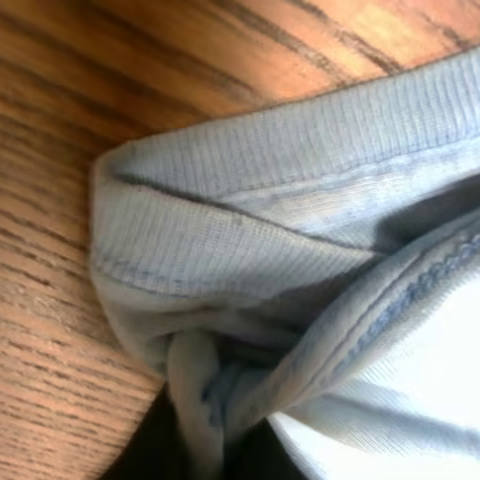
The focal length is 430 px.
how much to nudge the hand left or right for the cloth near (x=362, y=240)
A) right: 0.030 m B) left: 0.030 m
A

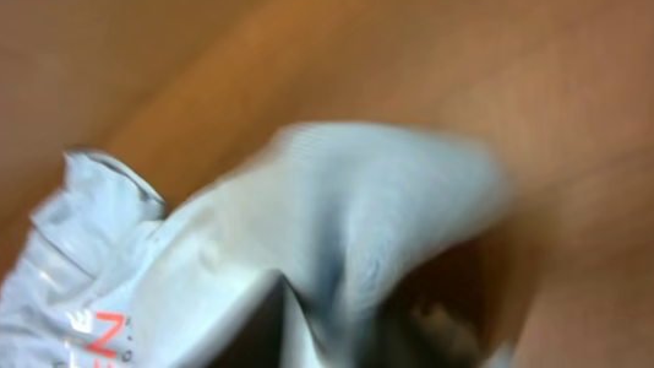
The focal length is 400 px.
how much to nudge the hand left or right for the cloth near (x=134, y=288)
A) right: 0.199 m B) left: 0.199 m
B

